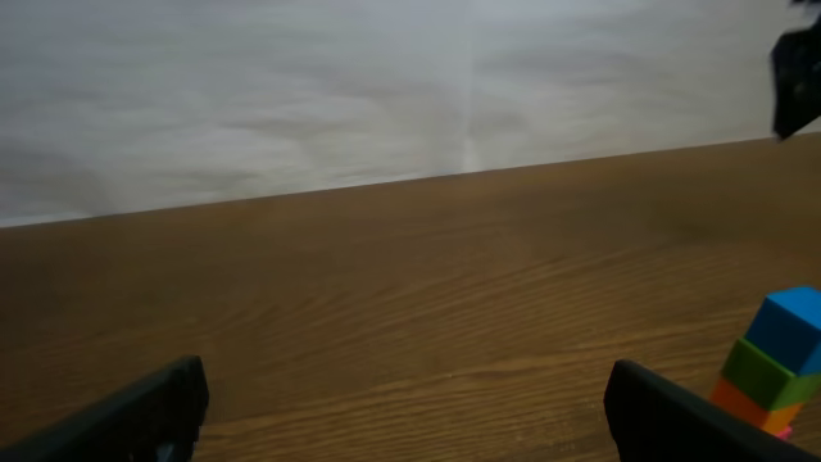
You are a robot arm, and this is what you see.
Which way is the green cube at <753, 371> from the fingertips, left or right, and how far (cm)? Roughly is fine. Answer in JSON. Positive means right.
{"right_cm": 18}
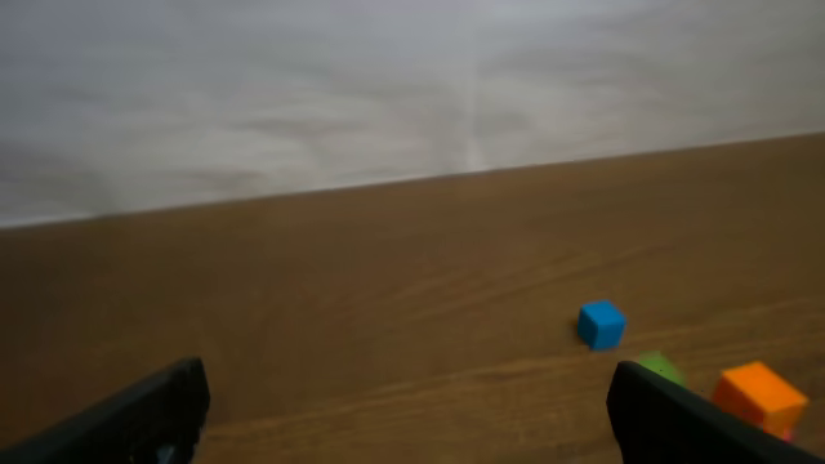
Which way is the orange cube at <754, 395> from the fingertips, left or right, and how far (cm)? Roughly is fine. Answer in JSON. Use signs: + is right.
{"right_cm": 18}
